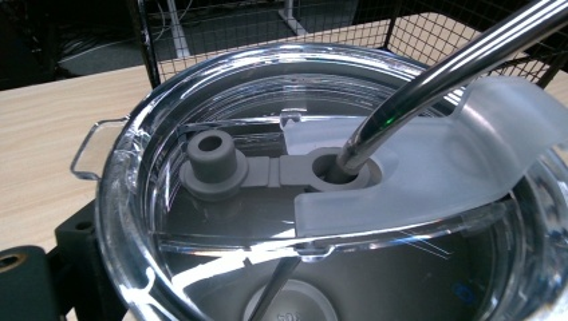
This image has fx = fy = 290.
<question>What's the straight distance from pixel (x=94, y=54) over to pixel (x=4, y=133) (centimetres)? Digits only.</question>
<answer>165.8</answer>
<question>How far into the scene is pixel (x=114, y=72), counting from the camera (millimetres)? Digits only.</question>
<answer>377</answer>
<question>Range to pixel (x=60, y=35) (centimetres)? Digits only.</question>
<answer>176.3</answer>
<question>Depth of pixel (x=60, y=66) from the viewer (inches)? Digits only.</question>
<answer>60.2</answer>
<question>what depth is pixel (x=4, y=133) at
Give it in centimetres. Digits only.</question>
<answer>29.2</answer>
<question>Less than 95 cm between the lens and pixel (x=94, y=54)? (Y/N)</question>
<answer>N</answer>
